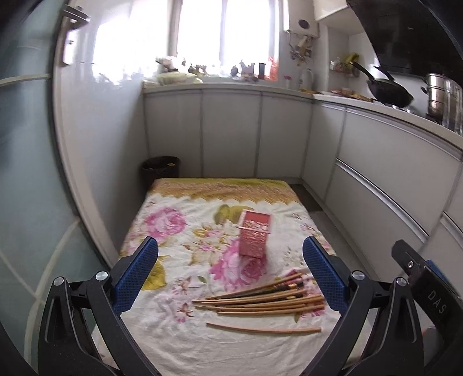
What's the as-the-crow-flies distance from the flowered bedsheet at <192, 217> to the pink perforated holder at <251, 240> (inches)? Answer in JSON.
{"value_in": 9.5}
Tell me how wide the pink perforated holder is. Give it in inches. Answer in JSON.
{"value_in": 2.6}
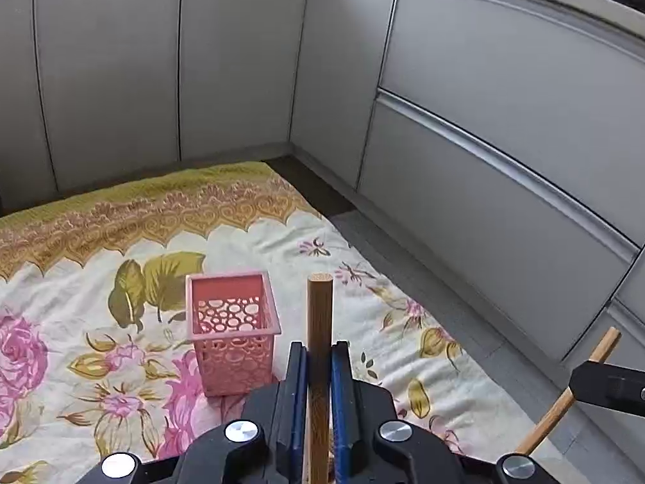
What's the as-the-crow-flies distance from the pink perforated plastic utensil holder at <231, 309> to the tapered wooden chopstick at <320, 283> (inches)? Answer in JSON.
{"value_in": 10.9}
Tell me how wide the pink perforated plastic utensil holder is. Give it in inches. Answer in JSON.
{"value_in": 2.9}
